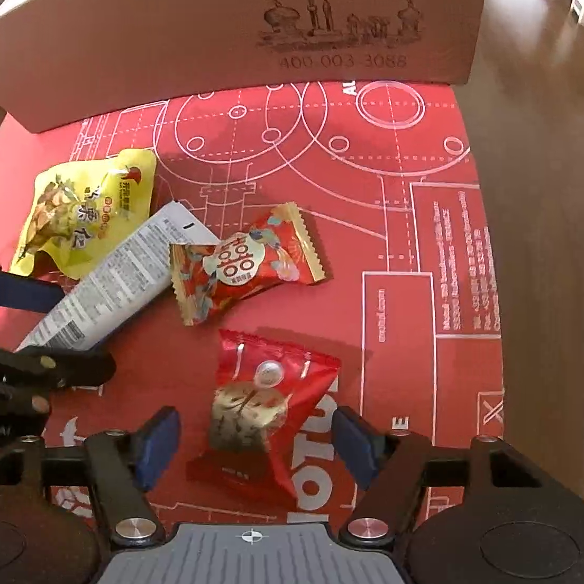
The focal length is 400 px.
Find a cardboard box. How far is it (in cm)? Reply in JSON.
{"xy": [145, 28], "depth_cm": 18.1}
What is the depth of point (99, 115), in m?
0.262
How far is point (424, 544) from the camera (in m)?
0.051
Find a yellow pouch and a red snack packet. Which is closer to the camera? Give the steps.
Yellow pouch: at (86, 207), depth: about 21.5 cm
Red snack packet: at (212, 276), depth: about 17.9 cm
Comparison: 17.9 < 21.5
Closer to the camera: red snack packet
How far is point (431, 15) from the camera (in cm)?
14.8
